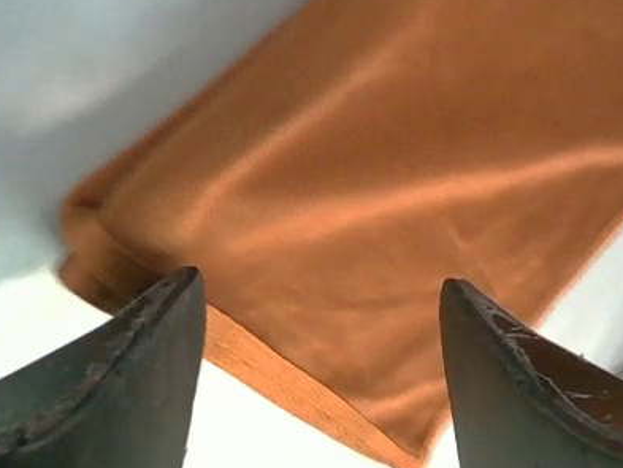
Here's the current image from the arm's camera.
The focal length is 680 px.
### Please tell me the depth of pixel <175, 45> as seen from the camera.
13.4 centimetres.

### Quick one: how much further out is pixel <538, 137> than pixel <344, 95>?
7.4 centimetres.

### Need the closer of pixel <5, 113> and pixel <360, 368> to the camera.
Pixel <5, 113>.

### What's the distance to pixel <27, 159> from the camera position?
12.7 centimetres.

### Depth estimate for pixel <76, 75>, please.
12.4 centimetres.

### Estimate the distance that separates pixel <5, 113> and pixel <175, 45>.
3.4 centimetres.

